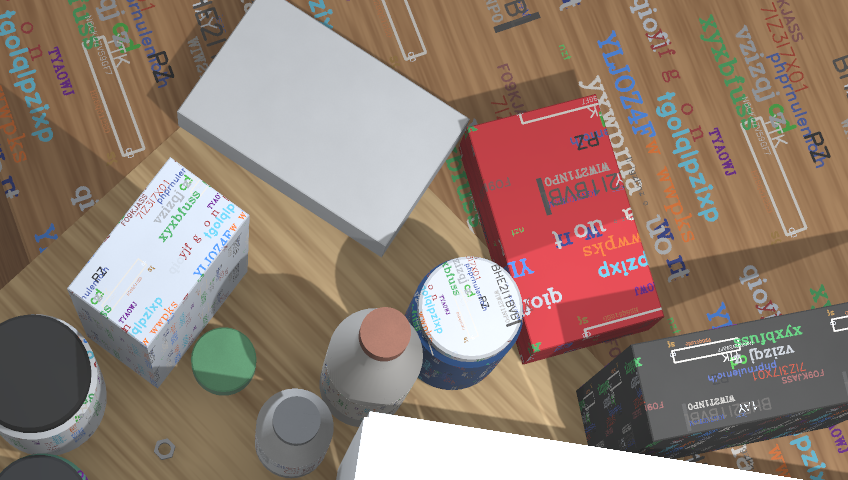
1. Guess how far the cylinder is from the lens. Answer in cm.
Close to 148 cm.
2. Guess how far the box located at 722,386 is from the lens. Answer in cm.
Close to 131 cm.
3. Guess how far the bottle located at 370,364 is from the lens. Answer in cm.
Close to 132 cm.
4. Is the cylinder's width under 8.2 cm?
yes
